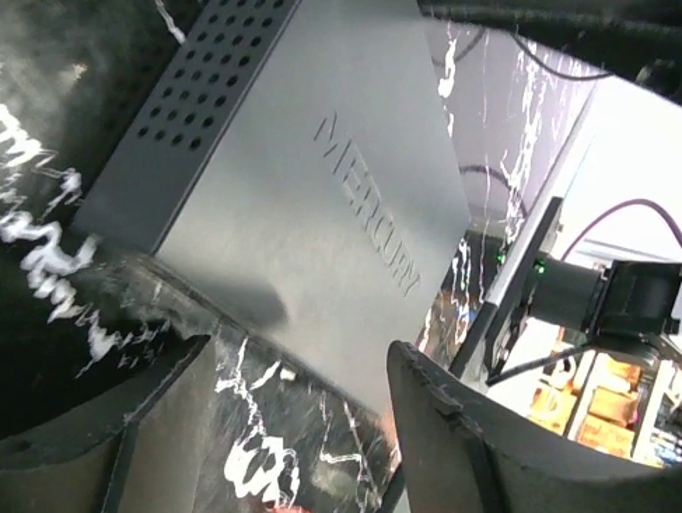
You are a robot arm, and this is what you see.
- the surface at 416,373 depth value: 12 centimeters
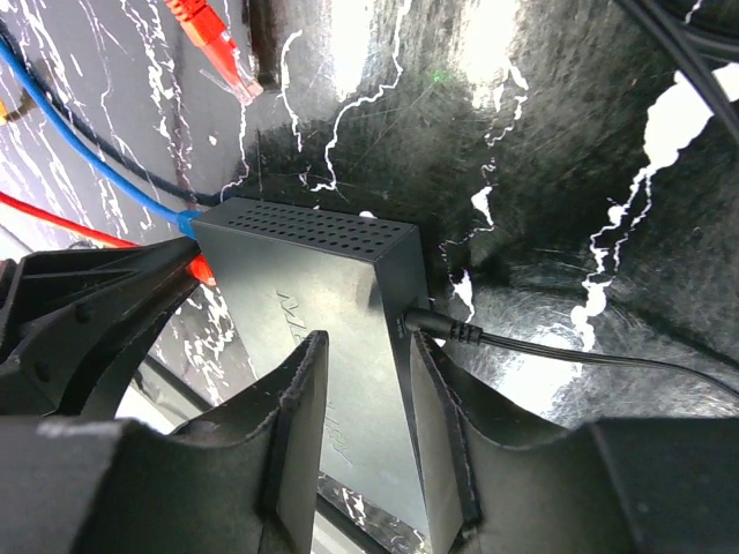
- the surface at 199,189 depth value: 22 centimeters
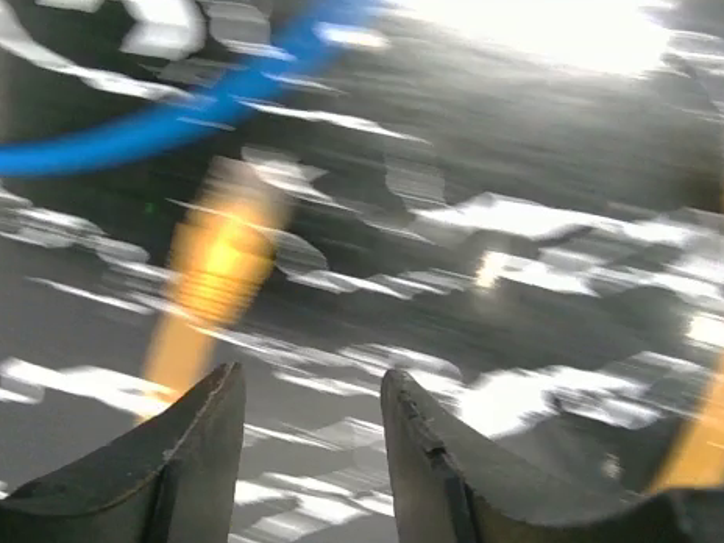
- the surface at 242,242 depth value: 17 centimeters
